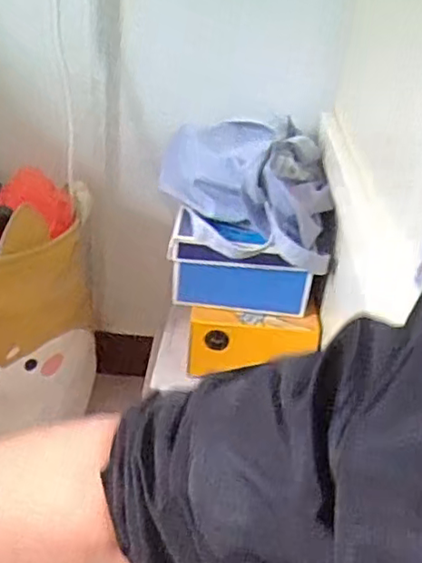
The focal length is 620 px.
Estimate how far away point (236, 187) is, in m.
0.773
